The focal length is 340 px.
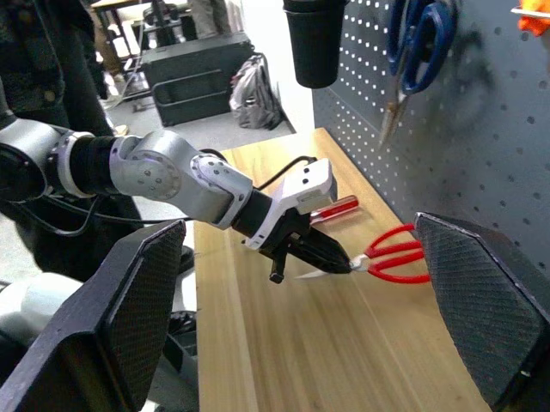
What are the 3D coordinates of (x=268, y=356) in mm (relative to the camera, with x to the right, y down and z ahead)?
(-2, 153, 343)

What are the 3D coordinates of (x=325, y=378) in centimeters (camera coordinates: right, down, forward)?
(5.1, 16.3, 31.6)

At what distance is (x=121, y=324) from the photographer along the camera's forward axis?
63mm

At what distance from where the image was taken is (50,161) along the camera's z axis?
0.320 metres

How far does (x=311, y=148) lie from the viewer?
2.166ft

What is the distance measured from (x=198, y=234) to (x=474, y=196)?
36.8 centimetres

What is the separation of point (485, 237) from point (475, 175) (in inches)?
11.15

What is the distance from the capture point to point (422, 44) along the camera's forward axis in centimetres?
27.4

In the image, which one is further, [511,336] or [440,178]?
[440,178]

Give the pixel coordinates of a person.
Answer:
(44, 44)

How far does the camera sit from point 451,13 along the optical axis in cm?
28.5

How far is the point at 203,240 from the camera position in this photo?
51.0 cm

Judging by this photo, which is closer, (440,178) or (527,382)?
(527,382)

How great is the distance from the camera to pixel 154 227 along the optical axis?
0.302ft

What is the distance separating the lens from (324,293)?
0.393 meters

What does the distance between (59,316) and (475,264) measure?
0.085 m

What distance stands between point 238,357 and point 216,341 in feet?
0.115

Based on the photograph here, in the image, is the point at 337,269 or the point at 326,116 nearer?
the point at 337,269
